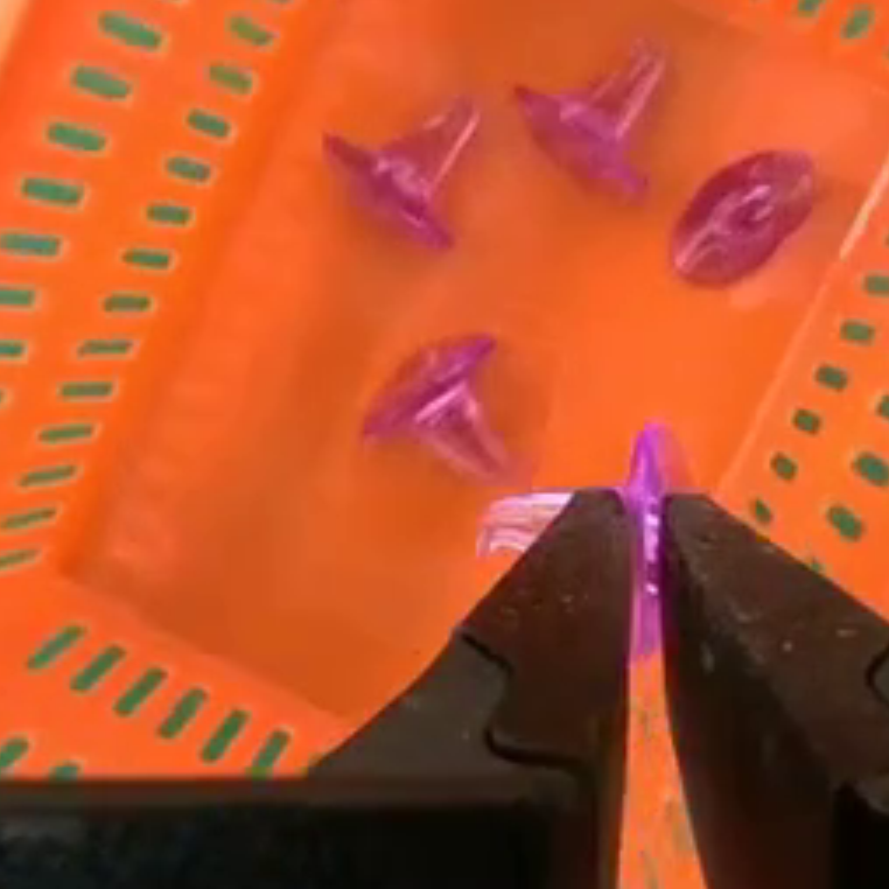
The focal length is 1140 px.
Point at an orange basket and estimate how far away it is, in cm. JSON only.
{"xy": [106, 575], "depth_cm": 17.5}
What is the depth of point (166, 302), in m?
0.166
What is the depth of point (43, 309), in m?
0.142
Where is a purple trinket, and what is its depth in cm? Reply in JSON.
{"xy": [754, 197], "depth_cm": 16.2}
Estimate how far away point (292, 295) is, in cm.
16.9
